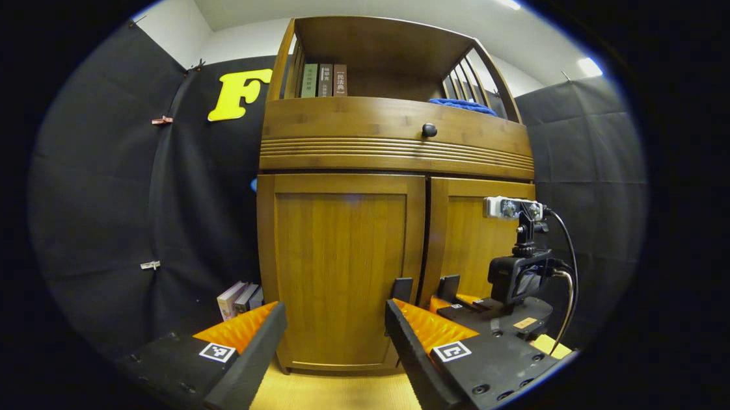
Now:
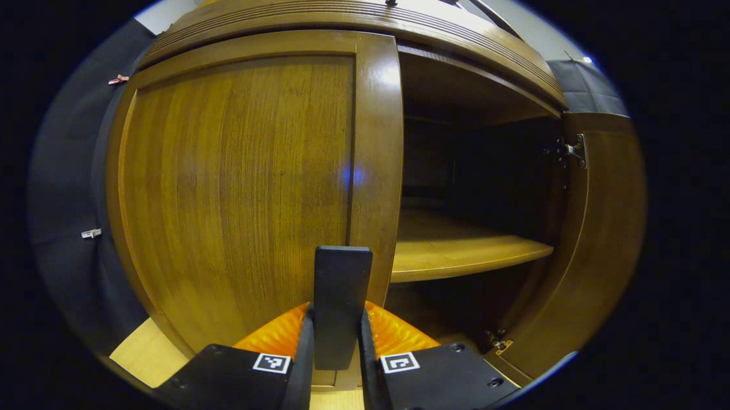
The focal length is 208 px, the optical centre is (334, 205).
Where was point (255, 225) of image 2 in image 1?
[364, 272]
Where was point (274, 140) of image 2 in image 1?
[374, 239]
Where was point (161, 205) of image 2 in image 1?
[310, 265]
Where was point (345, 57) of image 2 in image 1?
[401, 195]
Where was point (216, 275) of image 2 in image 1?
[340, 295]
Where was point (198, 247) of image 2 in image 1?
[333, 283]
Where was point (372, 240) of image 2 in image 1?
[410, 275]
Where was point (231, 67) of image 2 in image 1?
[348, 199]
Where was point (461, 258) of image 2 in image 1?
hidden
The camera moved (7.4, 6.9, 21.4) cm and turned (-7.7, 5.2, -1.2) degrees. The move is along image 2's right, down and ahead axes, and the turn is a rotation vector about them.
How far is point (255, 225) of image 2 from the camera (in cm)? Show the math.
Match in image 1: (364, 272)
Lens distortion: too large to triangulate
Depth: about 14.0 cm
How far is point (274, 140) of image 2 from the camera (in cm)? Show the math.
Match in image 1: (374, 239)
Lens distortion: too large to triangulate
Depth: about 13.0 cm
